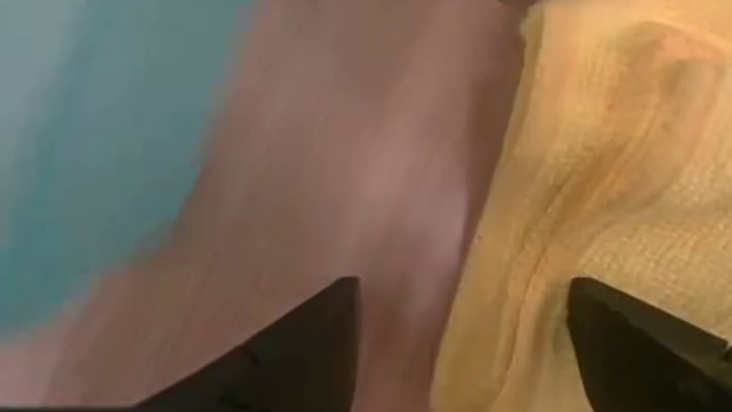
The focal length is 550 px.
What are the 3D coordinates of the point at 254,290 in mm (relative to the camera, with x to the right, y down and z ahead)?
(-22, 17, 113)

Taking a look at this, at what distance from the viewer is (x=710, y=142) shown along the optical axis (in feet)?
0.347

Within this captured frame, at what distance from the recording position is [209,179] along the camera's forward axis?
11.4 centimetres

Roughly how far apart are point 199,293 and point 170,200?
1.9 centimetres

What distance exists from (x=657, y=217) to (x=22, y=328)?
0.128m

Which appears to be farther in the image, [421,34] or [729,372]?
[421,34]

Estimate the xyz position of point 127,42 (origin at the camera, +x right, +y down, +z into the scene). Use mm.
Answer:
(-48, -33, 115)

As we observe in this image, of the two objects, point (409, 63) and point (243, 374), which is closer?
point (243, 374)

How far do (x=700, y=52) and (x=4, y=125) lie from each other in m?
0.141

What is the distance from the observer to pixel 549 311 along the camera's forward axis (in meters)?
0.111

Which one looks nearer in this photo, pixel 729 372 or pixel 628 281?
pixel 729 372

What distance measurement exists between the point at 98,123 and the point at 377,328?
2.74 inches

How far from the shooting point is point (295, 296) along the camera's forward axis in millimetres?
114

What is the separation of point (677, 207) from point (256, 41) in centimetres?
9.5

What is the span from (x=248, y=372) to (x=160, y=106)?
0.067 meters

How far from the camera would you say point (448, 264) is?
4.59 inches

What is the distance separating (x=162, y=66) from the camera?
0.115m

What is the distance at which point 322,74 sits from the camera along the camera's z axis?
118 mm

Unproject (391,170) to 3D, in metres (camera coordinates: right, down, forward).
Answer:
(0.006, -0.008, 0.117)

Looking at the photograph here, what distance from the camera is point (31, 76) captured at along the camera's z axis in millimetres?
113

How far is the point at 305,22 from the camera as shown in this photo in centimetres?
11.8
